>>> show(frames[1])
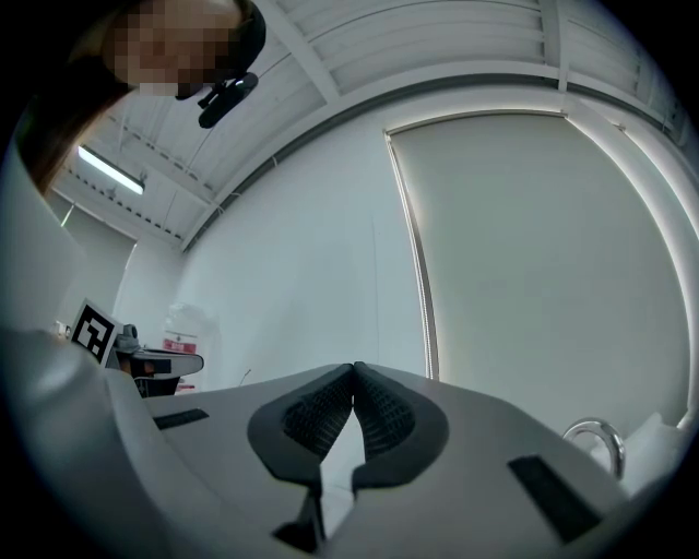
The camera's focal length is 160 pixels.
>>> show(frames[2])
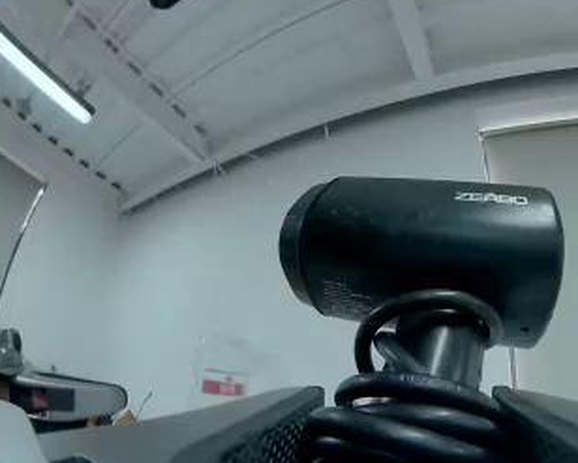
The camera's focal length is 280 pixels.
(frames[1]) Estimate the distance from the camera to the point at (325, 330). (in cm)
The distance from the camera to the point at (325, 330) is 44.6 cm.
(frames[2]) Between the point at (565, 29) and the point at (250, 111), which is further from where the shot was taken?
For the point at (250, 111) versus the point at (565, 29), the deeper object is the point at (250, 111).
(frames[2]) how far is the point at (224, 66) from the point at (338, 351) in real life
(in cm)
From the point at (338, 351) to the point at (224, 66) it is 219.3 cm.
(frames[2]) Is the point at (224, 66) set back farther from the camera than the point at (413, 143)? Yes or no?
yes
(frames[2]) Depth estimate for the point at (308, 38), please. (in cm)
The point at (308, 38) appears at a camera distance of 180.2 cm.
